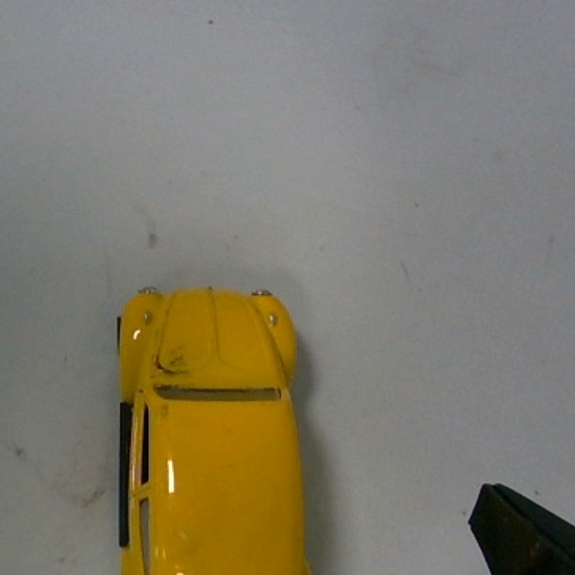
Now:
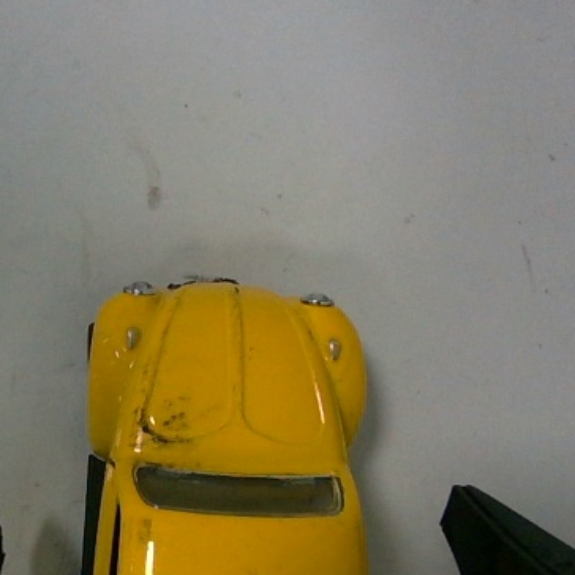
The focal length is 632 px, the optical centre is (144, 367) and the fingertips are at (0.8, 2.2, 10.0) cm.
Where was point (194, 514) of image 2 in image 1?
[191, 401]
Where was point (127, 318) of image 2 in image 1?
[142, 307]
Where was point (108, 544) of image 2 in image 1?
[140, 431]
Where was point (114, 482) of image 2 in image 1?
[141, 397]
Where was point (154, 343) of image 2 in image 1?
[161, 319]
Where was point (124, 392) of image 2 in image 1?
[144, 349]
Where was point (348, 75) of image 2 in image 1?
[277, 157]
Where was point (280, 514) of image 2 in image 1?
[242, 400]
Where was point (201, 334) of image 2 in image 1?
[189, 311]
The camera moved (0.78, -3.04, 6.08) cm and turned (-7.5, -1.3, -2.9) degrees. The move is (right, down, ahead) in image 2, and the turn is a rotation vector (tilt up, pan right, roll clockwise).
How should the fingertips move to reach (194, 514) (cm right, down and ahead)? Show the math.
Same point in image 1: (191, 401)
Lens distortion: small
With the camera's turn undone = (191, 401) rotated by (7.5, 1.3, 2.9) degrees = (206, 321)
Parallax in y = 321 - 514 = -193 px
Pixels from centre = 321 - 367 = -46 px
Depth = (focal length * move down - pixels from centre * move ahead) / parallax = (632 * (-3.04) - (-46) * 6.08) / (-193) = (-1921.28 - (-279.68)) / (-193) = -1641.6 / (-193) = 8.5 cm
Right of the camera = (x - centre x) * depth / focal length = (194 - 144) * 8.5 / 632 = 0.7 cm
Down from the camera = (y - centre y) * depth / focal length = (514 - 367) * 8.5 / 632 = 2.0 cm
From the fingertips = (right, down, depth) - fingertips = (0.7, 2.0, 8.5) - (0.8, 2.2, 10.0) = (-0.1, -0.2, -1.5) cm
Between the fingers? yes
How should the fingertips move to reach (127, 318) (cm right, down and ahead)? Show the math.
Same point in image 1: (142, 307)
Lens distortion: small
With the camera's turn undone = (142, 307) rotated by (7.5, 1.3, 2.9) degrees = (162, 222)
Parallax in y = 222 - 318 = -96 px
Pixels from centre = 222 - 367 = -145 px
Depth = (focal length * move down - pixels from centre * move ahead) / parallax = (632 * (-3.04) - (-145) * 6.08) / (-96) = (-1921.28 - (-881.6)) / (-96) = -1039.68 / (-96) = 10.8 cm
Right of the camera = (x - centre x) * depth / focal length = (127 - 144) * 10.8 / 632 = -0.3 cm
Down from the camera = (y - centre y) * depth / focal length = (318 - 367) * 10.8 / 632 = -0.8 cm
From the fingertips = (right, down, depth) - fingertips = (-0.3, -0.8, 10.8) - (0.8, 2.2, 10.0) = (-1.1, -3.0, 0.8) cm
Between the fingers? no
